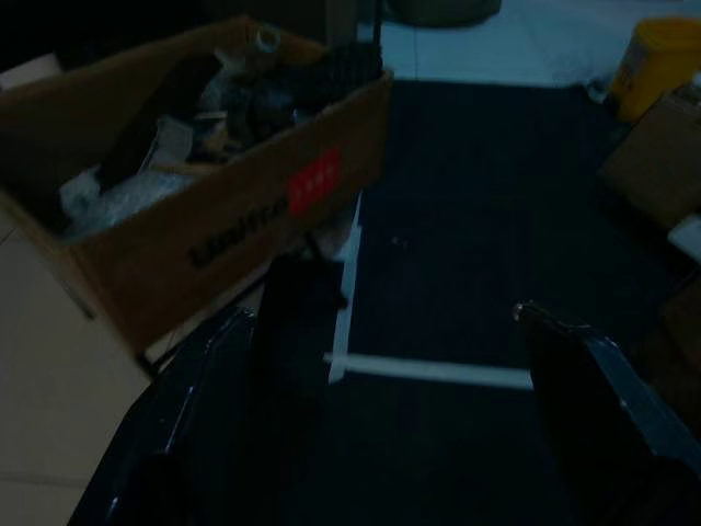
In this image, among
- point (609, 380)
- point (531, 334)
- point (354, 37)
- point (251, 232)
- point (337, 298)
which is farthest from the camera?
point (337, 298)

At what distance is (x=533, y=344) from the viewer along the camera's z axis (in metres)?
0.104

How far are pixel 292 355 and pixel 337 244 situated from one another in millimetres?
333

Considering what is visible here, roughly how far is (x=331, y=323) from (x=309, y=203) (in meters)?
0.448

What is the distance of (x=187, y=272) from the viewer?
497mm

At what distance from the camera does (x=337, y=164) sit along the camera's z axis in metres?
0.619

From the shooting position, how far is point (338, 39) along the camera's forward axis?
0.844m

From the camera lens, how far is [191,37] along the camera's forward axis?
0.678 m

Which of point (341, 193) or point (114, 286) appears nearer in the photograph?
point (114, 286)

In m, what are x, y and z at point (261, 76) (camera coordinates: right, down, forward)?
(-0.138, -0.273, 0.660)

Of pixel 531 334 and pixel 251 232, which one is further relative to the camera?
pixel 251 232

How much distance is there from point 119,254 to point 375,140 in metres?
0.392

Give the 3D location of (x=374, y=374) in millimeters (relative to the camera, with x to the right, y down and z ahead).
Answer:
(38, 228, 923)

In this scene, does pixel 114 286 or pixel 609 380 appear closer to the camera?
pixel 609 380

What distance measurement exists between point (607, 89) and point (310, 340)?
4.636 ft

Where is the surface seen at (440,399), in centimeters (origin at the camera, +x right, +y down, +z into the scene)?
(16.7, 26.8, 88.4)

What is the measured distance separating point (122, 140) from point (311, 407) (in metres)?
0.569

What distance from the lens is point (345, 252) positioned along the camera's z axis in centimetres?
114.9

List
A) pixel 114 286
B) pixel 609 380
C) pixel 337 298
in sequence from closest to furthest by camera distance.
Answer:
pixel 609 380, pixel 114 286, pixel 337 298

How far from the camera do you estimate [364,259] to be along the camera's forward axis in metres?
1.132

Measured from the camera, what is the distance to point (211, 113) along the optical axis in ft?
1.941

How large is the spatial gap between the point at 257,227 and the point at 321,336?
1.574 ft

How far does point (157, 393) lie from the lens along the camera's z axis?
0.074 metres
